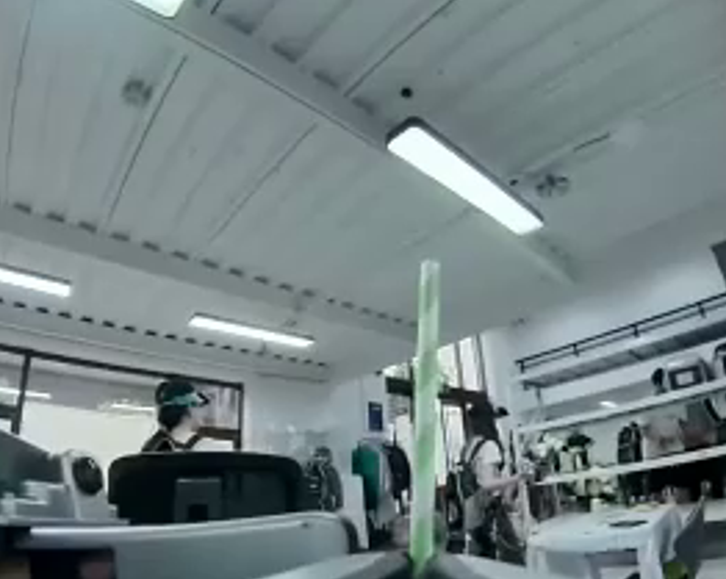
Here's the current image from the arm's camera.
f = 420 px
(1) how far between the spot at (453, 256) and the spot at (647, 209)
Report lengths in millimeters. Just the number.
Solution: 1467
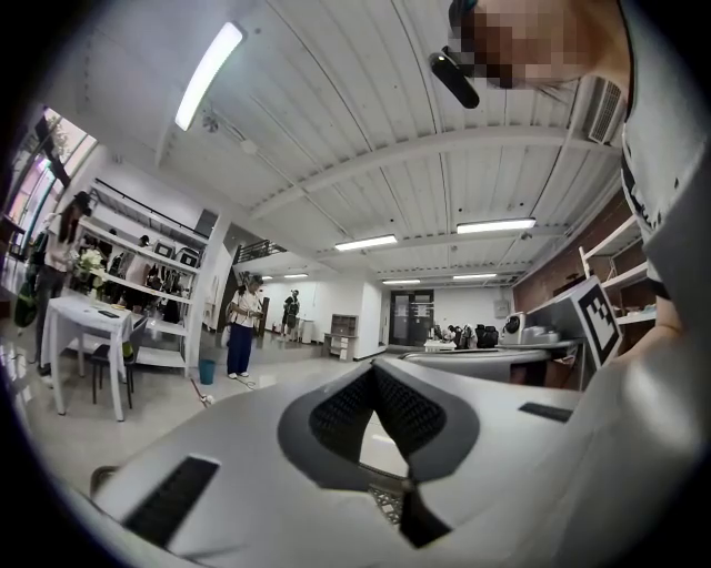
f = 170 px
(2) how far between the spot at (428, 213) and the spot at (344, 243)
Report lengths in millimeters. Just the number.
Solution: 1399
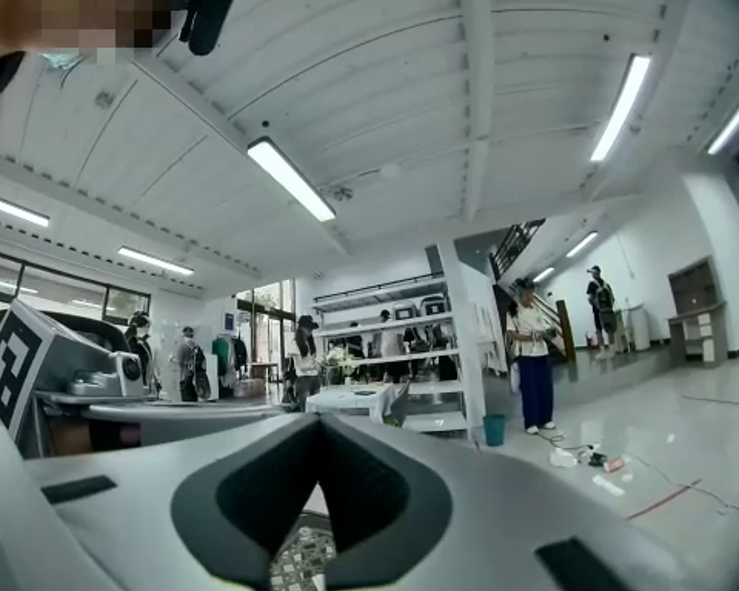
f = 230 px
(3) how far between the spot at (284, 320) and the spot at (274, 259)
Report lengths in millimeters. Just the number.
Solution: 2084
